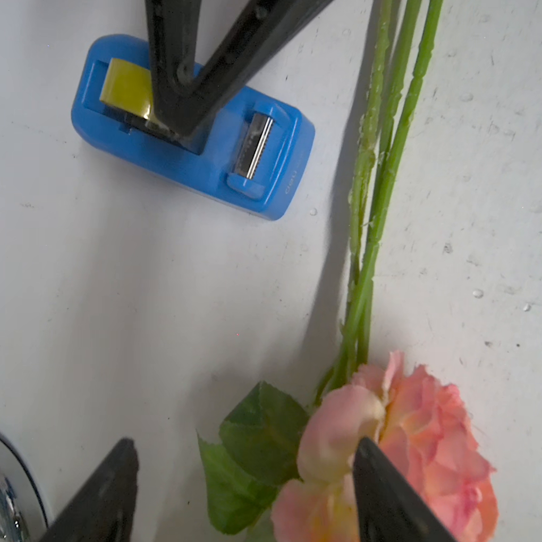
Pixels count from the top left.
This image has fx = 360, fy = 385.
gripper axis vs the blue tape dispenser: inside 3 centimeters?
A: No B: Yes
Answer: A
